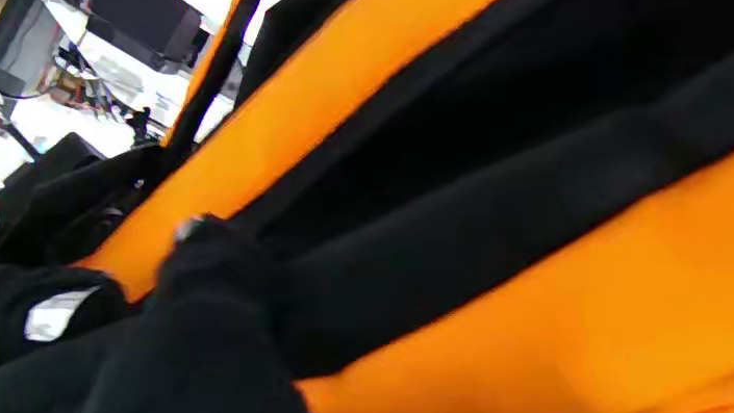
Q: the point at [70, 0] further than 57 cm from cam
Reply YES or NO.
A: YES
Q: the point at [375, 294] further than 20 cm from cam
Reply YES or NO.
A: NO
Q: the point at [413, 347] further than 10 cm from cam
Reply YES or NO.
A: NO
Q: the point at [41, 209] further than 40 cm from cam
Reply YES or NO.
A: NO
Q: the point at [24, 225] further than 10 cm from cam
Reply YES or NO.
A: YES
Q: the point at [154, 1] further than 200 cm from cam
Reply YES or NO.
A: NO
